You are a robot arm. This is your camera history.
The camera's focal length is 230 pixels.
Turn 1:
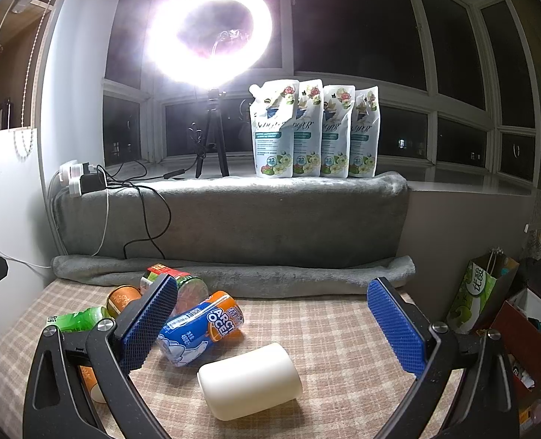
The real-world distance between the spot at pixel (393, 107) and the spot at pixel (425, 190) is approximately 37.3 inches.
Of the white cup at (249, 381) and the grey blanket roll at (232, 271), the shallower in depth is the white cup.
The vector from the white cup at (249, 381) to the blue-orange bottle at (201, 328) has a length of 4.2 inches.
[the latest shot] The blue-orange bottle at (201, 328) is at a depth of 10.3 inches.
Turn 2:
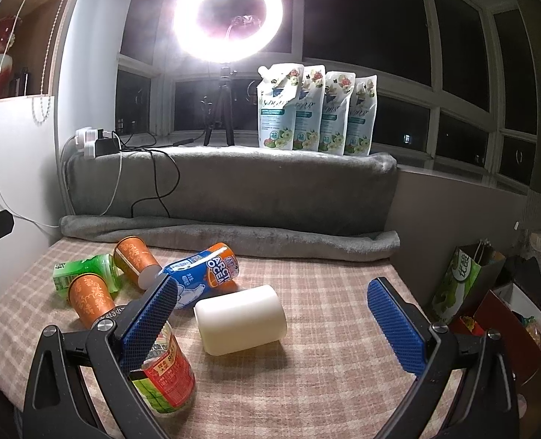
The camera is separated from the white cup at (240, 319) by 8.9 inches.
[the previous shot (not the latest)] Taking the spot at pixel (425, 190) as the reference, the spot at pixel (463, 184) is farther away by 4.1 inches.
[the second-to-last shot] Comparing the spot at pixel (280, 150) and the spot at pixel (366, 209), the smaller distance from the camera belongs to the spot at pixel (366, 209).
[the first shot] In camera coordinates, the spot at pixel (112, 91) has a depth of 25.1 inches.
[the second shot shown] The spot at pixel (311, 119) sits 20.1 inches from the camera.
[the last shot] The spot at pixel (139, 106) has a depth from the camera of 36.6 inches.
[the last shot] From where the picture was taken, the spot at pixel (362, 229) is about 19.0 inches away.
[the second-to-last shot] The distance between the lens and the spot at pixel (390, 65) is 37.7 inches.
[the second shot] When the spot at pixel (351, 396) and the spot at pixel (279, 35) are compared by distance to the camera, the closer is the spot at pixel (351, 396).
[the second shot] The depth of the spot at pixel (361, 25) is 34.3 inches.
